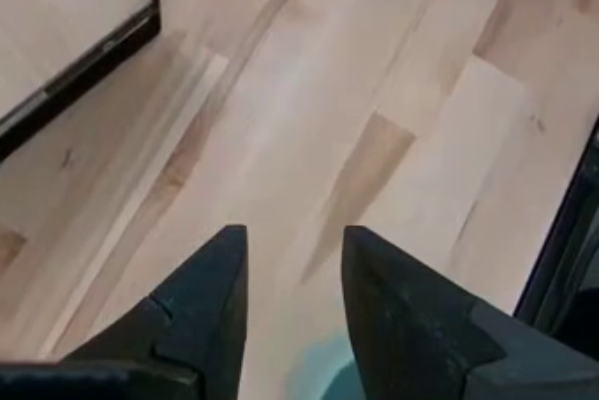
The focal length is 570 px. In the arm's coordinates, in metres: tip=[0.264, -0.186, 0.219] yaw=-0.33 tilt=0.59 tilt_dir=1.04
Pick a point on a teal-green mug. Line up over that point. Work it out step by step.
Teal-green mug: at (321, 395)
Where the gripper would land: (218, 273)
Error right in the picture ≈ 0.037 m
Error up in the picture ≈ -0.052 m
Picture right, in the arm's axes = (cos(yaw), sin(yaw)) = (cos(-0.33), sin(-0.33)) = (0.946, -0.324)
Picture up, in the arm's axes = (-sin(yaw), cos(yaw)) = (0.324, 0.946)
Move = error right · picture right + error up · picture up = 0.037 · (0.946, -0.324) + (-0.052) · (0.324, 0.946) = (0.018, -0.061) m
Target = tip + move = (0.264, -0.186) + (0.018, -0.061) = (0.282, -0.247) m
Distance to move = √(0.018² + (-0.061)²) = 0.064 m
Lined up to begin with (within 0.02 m)? 0.064 ≥ 0.02, so no
